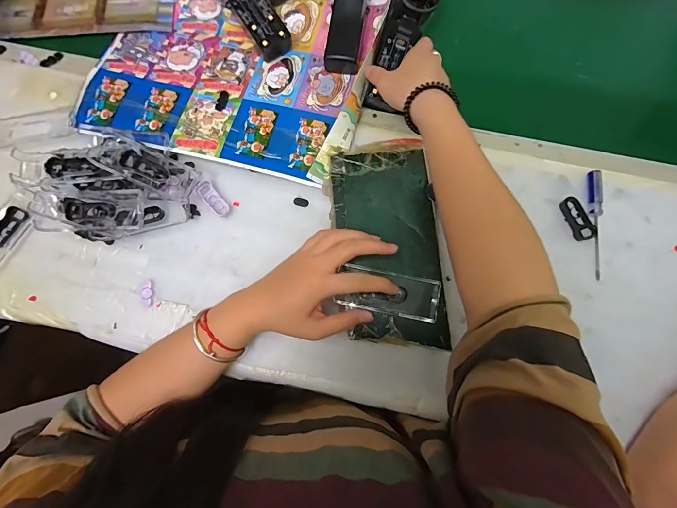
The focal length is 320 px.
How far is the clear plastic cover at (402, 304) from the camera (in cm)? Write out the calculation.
Edge pixels: (339, 272), (440, 292)
Real span across the line of sight ≈ 10.7 cm
Apparent span = sqrt((440 - 339)^2 + (292 - 272)^2) = 103 px
Distance = focal length * real span / apparent span = 320 * 10.7 / 103 = 33.2 cm
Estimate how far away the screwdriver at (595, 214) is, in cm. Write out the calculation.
Edge pixels: (597, 169), (596, 280)
Real span across the line of sight ≈ 12.3 cm
Apparent span = sqrt((597 - 596)^2 + (280 - 169)^2) = 111 px
Distance = focal length * real span / apparent span = 320 * 12.3 / 111 = 35.5 cm
